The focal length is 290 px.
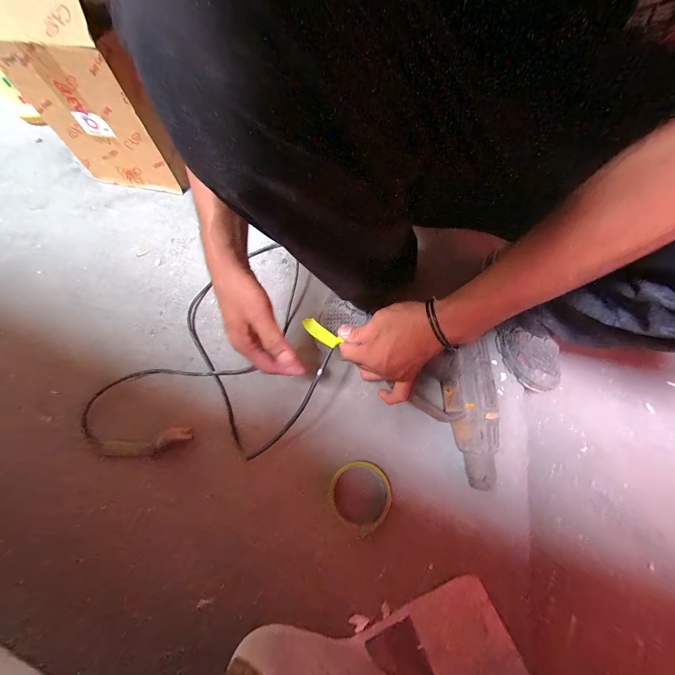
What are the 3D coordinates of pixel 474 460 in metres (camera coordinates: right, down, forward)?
(0.192, 0.172, 0.402)

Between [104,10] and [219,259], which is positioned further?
[104,10]

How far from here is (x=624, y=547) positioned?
0.43 meters

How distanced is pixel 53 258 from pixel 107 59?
0.47 metres

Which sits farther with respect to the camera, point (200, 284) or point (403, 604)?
point (200, 284)

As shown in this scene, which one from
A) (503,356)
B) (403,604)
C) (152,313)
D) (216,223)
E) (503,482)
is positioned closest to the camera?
(216,223)

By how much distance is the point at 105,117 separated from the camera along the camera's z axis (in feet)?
1.85

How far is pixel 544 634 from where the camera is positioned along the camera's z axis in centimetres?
37.2

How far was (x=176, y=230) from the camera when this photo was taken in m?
0.66

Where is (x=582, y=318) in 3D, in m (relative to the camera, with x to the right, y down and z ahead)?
(0.360, -0.028, 0.419)

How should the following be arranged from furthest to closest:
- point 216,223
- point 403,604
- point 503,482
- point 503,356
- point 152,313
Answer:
point 152,313 → point 503,356 → point 503,482 → point 403,604 → point 216,223

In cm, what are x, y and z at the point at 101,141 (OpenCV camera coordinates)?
(-50.7, -42.1, 61.3)

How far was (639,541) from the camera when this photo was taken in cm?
43.5

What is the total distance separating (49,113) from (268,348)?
739 mm

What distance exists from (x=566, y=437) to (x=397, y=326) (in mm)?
446

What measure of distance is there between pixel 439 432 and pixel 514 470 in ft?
0.39

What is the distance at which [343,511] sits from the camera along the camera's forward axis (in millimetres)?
410

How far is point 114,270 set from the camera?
0.63m

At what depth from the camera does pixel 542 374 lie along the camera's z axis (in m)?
0.46

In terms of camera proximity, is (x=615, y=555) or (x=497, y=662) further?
(x=615, y=555)

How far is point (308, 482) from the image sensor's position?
434mm

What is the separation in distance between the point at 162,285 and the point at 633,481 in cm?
95.0

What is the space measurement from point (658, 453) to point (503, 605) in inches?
15.74
